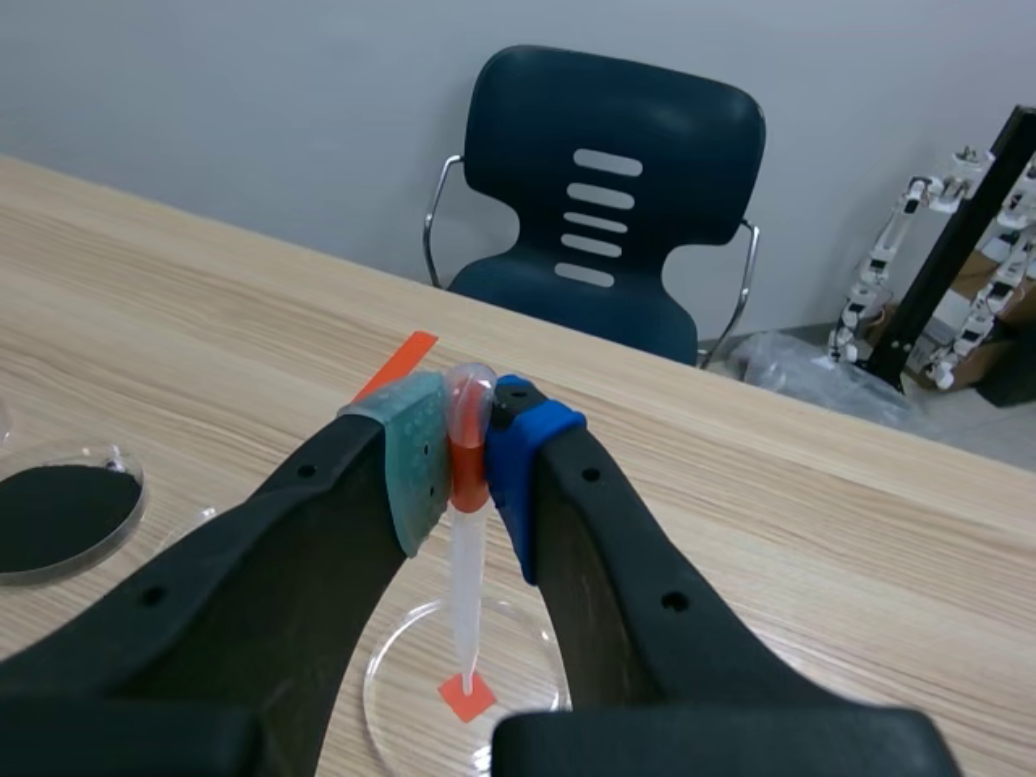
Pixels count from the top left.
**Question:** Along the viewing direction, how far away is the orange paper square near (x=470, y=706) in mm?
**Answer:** 285

